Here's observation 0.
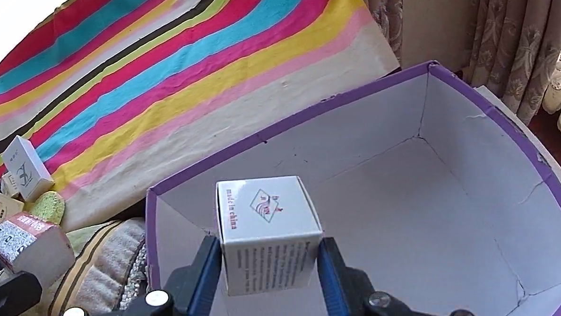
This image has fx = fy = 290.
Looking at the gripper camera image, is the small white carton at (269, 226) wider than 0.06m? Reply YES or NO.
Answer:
NO
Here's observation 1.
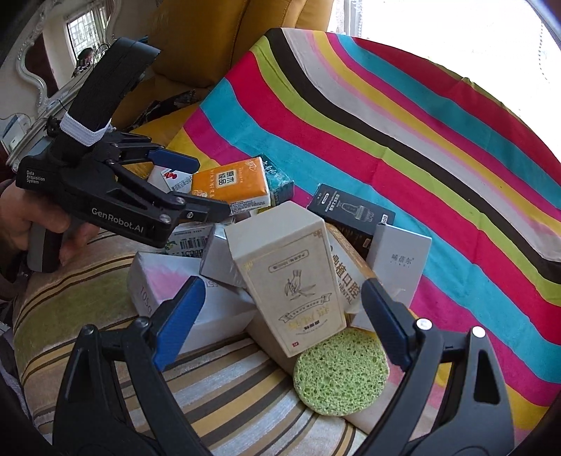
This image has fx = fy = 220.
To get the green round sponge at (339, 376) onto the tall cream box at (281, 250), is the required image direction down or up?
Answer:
Up
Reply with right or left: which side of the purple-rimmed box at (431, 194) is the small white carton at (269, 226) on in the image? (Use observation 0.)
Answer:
Left
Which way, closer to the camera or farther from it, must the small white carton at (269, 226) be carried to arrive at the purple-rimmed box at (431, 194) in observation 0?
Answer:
Farther
